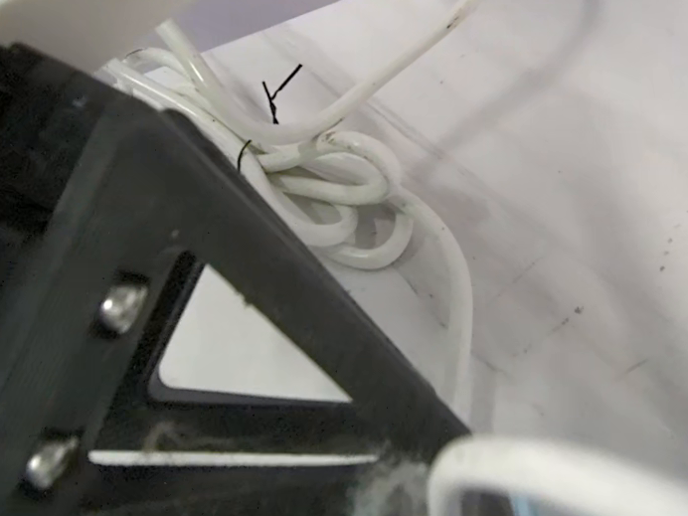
Prompt: Please tell me the depth of pixel (100, 402) as seen from the camera.
A. 0.055 metres
B. 0.103 metres
C. 0.192 metres
Response: B. 0.103 metres

Prompt: Please tell me the depth of pixel (24, 304) as seen from the camera.
A. 0.168 metres
B. 0.092 metres
Response: B. 0.092 metres

Prompt: Please tell me the depth of pixel (299, 426) as seen from the camera.
A. 0.081 metres
B. 0.055 metres
C. 0.120 metres
Response: C. 0.120 metres

Prompt: Please tell me the depth of pixel (500, 204) as seen from the camera.
A. 0.905 metres
B. 1.729 metres
C. 0.474 metres
D. 0.248 metres
Response: D. 0.248 metres

Prompt: Please tell me the depth of pixel (2, 344) as seen from the camera.
A. 0.149 metres
B. 0.092 metres
Response: B. 0.092 metres

Prompt: Please tell me the depth of pixel (121, 2) as seen from the camera.
A. 0.111 metres
B. 0.363 metres
C. 0.165 metres
D. 0.245 metres
Response: A. 0.111 metres

Prompt: Compute the depth of pixel (102, 284) in camera coordinates.
A. 0.048 metres
B. 0.096 metres
Response: B. 0.096 metres

